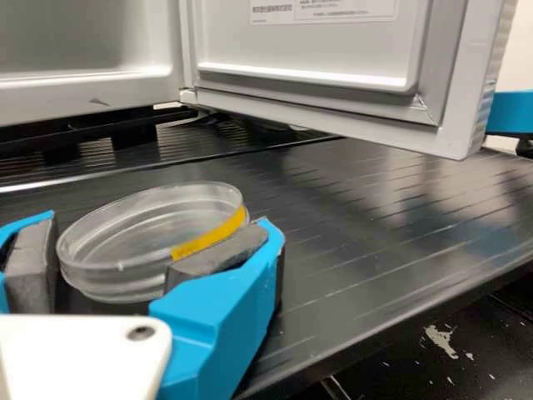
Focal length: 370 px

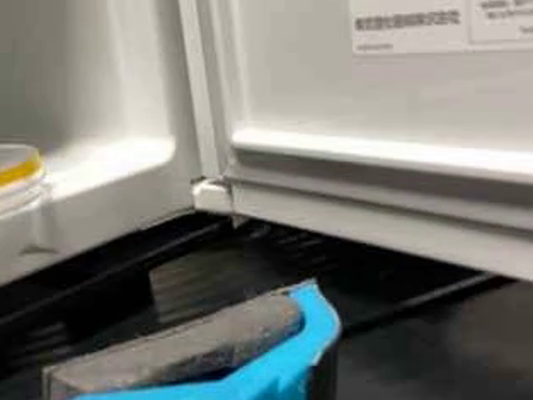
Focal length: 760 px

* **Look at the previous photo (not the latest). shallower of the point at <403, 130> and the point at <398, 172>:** point at <403, 130>
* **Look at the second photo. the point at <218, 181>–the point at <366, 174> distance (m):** 0.133
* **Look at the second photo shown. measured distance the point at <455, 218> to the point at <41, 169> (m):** 0.190
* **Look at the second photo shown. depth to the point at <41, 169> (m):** 0.359
